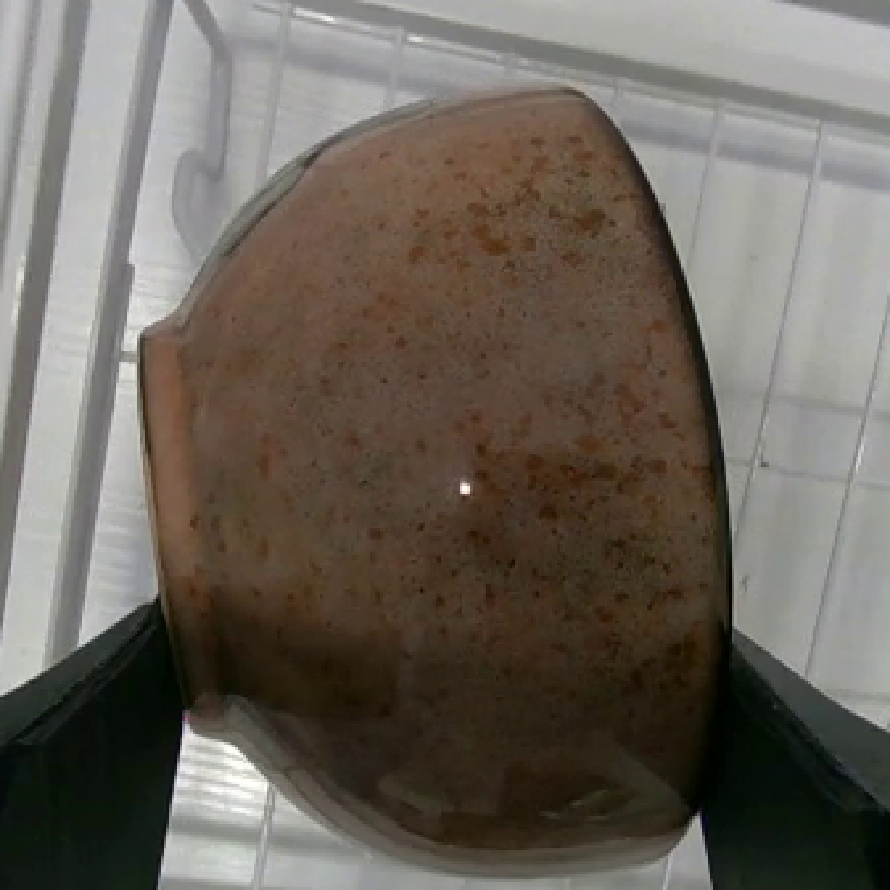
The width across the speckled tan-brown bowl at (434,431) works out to 6.7cm.
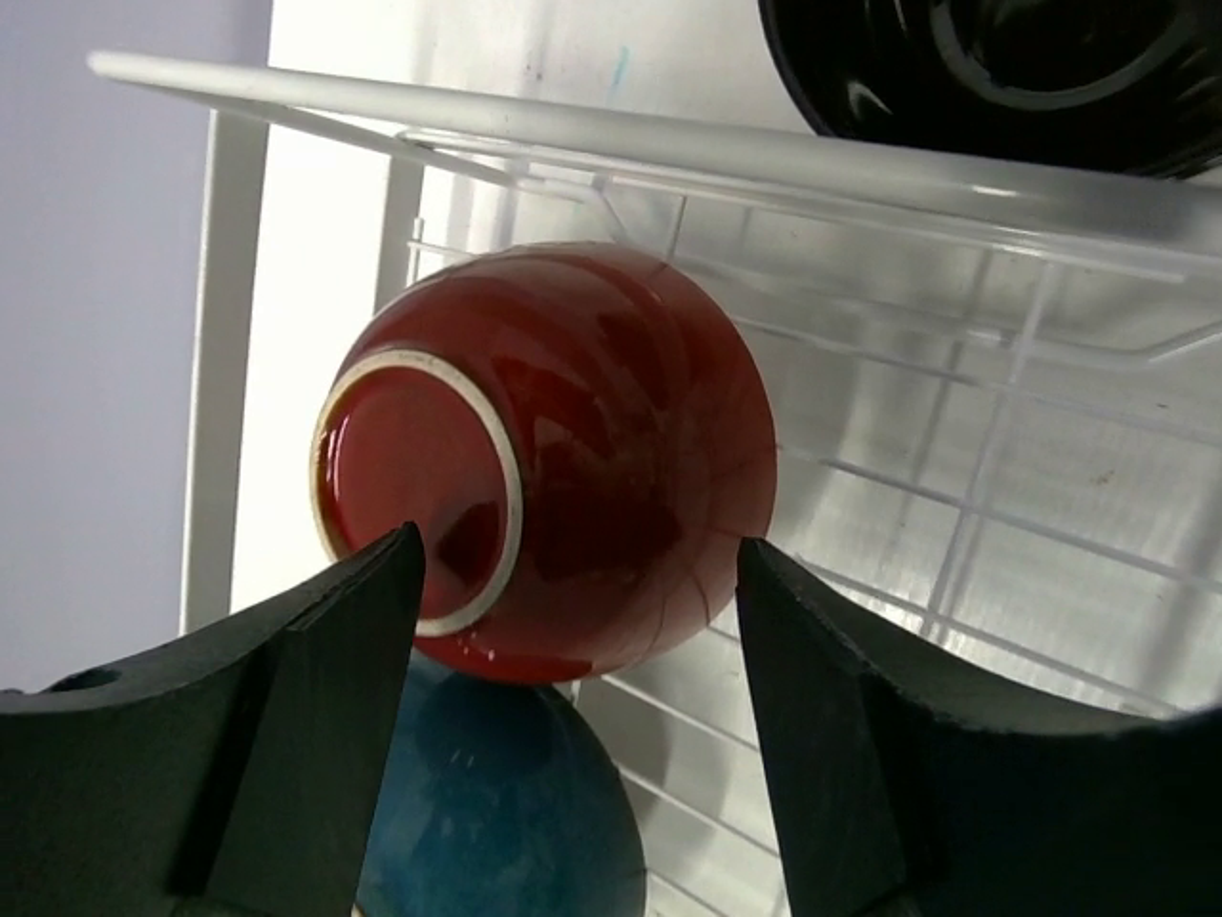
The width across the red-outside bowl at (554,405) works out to 10.7cm.
